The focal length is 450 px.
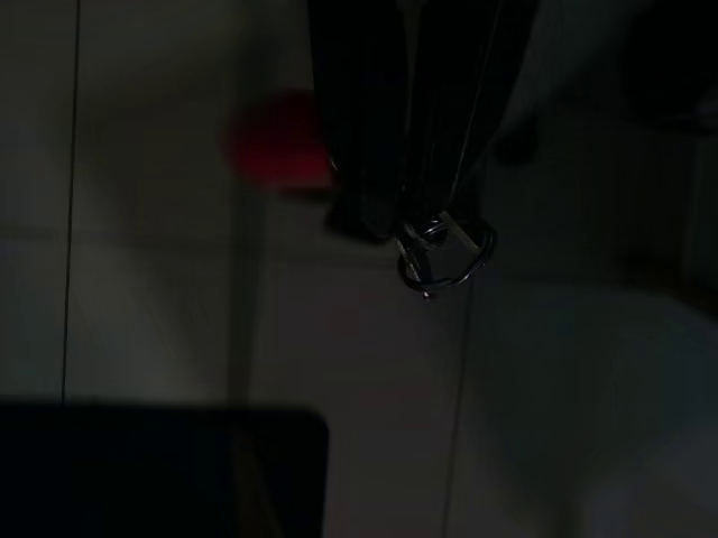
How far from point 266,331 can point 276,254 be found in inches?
4.63

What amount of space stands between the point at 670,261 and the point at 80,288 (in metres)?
0.957

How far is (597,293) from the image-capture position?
0.787 meters

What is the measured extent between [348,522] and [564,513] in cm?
40.8

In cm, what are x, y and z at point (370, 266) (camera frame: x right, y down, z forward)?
(1.9, -1.4, 68.0)

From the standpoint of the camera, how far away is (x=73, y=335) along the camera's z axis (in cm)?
64.0

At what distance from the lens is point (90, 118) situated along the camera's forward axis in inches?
24.46

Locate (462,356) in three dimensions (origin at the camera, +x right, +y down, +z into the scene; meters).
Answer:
(0.170, 0.133, 0.720)

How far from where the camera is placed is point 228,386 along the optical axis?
67.5cm

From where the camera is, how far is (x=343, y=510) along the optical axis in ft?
2.369

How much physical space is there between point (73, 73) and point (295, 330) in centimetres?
48.1

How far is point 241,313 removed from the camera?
66.7cm

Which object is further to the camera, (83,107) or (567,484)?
(567,484)

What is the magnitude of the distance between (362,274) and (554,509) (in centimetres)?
57.1

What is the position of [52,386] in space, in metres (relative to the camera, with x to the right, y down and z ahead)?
(-0.451, 0.164, 0.644)

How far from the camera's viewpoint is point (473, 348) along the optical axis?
72.1 centimetres

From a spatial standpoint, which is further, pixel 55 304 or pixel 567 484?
pixel 567 484

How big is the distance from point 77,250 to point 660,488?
3.615 feet

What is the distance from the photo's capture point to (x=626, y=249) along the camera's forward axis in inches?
31.79

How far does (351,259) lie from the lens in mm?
676
